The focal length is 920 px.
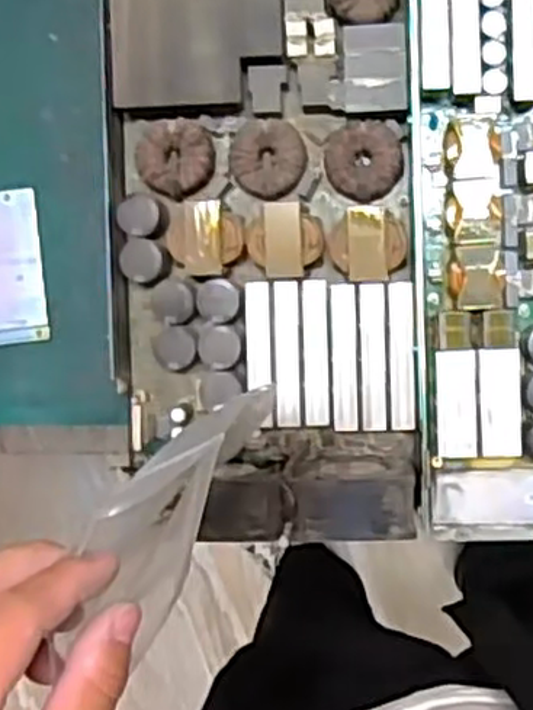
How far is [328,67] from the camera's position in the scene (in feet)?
1.983

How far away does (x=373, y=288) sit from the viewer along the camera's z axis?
1.978 ft

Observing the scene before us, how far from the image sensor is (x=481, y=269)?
1.930ft

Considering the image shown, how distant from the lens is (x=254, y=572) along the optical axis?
1.399 metres

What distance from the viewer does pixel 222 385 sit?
627mm

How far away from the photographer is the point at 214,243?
0.610m

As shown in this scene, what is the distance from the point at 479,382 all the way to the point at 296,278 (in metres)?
0.138

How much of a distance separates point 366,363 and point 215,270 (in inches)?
4.67

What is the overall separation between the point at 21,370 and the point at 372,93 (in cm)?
31.8

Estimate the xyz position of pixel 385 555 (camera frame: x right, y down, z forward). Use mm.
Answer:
(180, 300, 1376)

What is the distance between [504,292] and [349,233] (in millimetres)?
114

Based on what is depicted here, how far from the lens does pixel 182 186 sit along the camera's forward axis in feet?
2.029

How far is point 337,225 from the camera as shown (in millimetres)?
628

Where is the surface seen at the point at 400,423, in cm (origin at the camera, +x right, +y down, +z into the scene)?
(8.9, 4.5, 60.3)

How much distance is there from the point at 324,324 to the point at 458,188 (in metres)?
0.125

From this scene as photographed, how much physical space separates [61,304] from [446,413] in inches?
11.16

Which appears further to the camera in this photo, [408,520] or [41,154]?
[41,154]

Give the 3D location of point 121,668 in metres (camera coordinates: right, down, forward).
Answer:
(-0.050, 0.108, 0.321)

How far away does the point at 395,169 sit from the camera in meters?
0.607
